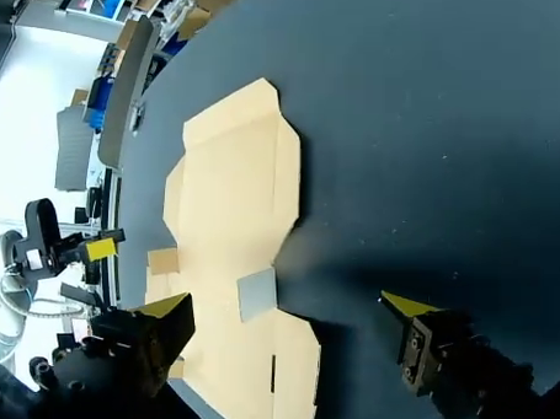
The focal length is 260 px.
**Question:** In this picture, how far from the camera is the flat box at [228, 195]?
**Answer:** 27.2 cm from the camera.

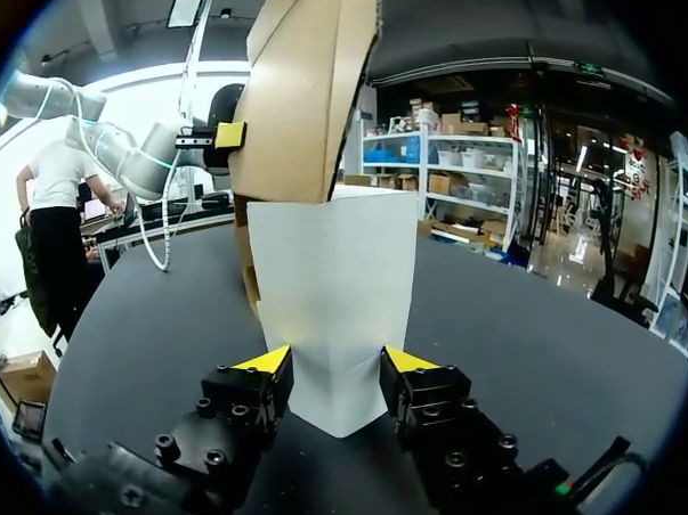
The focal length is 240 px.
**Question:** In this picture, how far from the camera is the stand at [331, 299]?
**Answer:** 8.4 cm from the camera.

